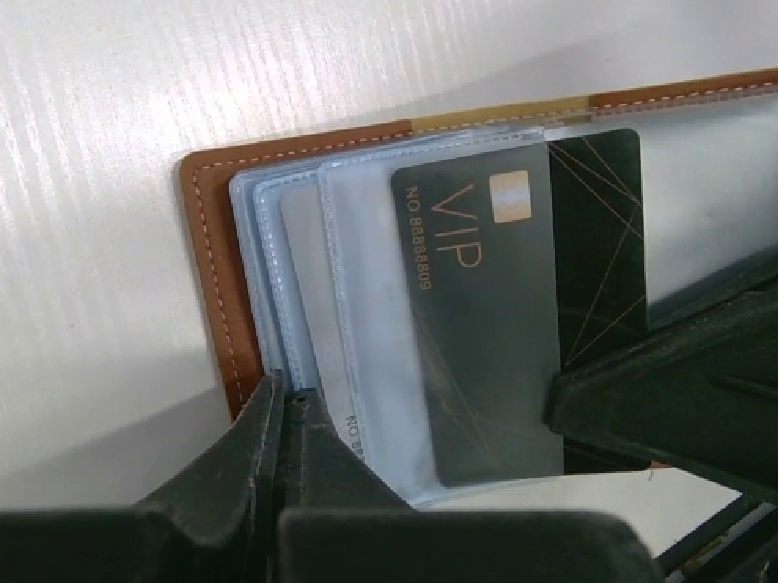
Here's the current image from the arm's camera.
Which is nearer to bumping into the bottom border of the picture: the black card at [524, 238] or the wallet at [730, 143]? The black card.
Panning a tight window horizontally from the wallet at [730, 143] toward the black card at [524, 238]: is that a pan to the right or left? Left.
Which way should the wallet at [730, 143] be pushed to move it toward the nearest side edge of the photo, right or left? Right.
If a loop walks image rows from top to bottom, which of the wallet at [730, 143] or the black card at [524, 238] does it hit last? The black card.
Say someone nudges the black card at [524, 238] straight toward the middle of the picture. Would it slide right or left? Left.
